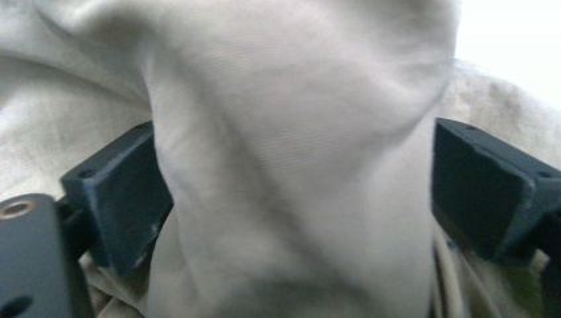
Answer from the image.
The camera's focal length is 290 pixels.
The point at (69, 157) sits 7.4 centimetres from the camera.
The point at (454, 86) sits 10.0 centimetres from the camera.
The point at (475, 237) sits 7.0 centimetres from the camera.
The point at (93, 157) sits 6.5 centimetres from the camera.
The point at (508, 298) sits 6.7 centimetres from the camera.
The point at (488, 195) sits 6.5 centimetres from the camera.
